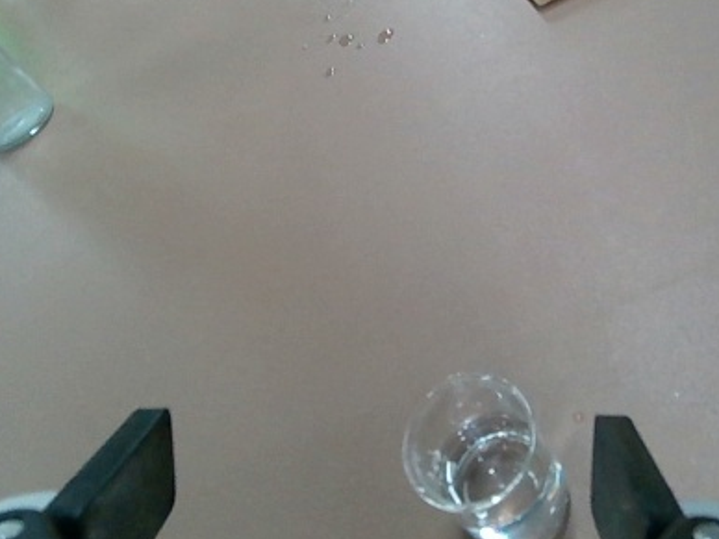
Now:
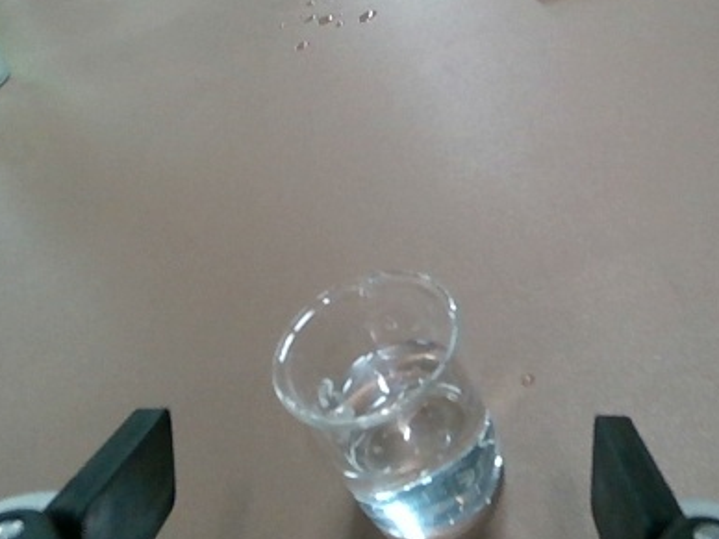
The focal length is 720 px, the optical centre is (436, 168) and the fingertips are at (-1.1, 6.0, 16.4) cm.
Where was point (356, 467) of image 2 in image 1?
[457, 501]
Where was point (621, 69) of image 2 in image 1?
[626, 101]
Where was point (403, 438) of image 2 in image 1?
[490, 476]
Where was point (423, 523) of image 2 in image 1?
[513, 538]
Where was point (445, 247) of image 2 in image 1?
[494, 295]
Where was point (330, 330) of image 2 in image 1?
[428, 405]
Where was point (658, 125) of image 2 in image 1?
[663, 162]
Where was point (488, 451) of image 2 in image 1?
[557, 488]
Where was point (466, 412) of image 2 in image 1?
[537, 454]
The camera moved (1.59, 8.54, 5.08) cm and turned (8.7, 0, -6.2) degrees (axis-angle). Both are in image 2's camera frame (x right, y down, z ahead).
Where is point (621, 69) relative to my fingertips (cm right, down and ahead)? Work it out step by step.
In image 1: (626, 101)
Lens distortion: small
Without the rotation = (626, 101) rotated by (-8.7, 0, 6.2) degrees = (626, 231)
Shift in y = 231 - 69 = 162 px
Pixels from centre = 231 - 168 = 63 px
Depth = (focal length * move down - pixels from centre * move ahead) / shift = (720 * 8.54 - 63 * 5.08) / 162 = (6148.8 - 320.04) / 162 = 5828.76 / 162 = 36.0 cm
Right of the camera = (x - centre x) * depth / focal length = (621 - 436) * 36.0 / 720 = 9.2 cm
Down from the camera = (y - centre y) * depth / focal length = (69 - 168) * 36.0 / 720 = -5.0 cm
Offset = (right, down, depth) - fingertips = (9.2, -5.0, 36.0) - (-1.1, 6.0, 16.4) = (10.3, -11.0, 19.6) cm
Between the fingers? no
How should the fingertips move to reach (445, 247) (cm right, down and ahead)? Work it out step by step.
In image 1: (494, 295)
Lens distortion: small
Without the rotation = (494, 295) rotated by (-8.7, 0, 6.2) degrees = (476, 417)
Shift in y = 417 - 247 = 170 px
Pixels from centre = 417 - 168 = 249 px
Depth = (focal length * move down - pixels from centre * move ahead) / shift = (720 * 8.54 - 249 * 5.08) / 170 = (6148.8 - 1264.92) / 170 = 4883.88 / 170 = 28.7 cm
Right of the camera = (x - centre x) * depth / focal length = (445 - 436) * 28.7 / 720 = 0.4 cm
Down from the camera = (y - centre y) * depth / focal length = (247 - 168) * 28.7 / 720 = 3.1 cm
Offset = (right, down, depth) - fingertips = (0.4, 3.1, 28.7) - (-1.1, 6.0, 16.4) = (1.5, -2.9, 12.3) cm
Between the fingers? no
